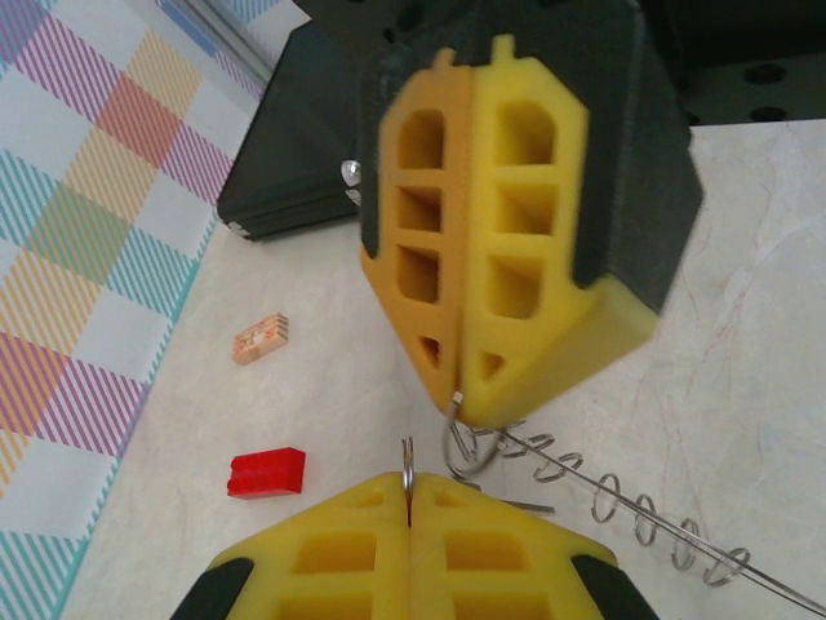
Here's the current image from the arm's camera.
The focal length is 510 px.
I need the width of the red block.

1.3in

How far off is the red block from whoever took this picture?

15.1in

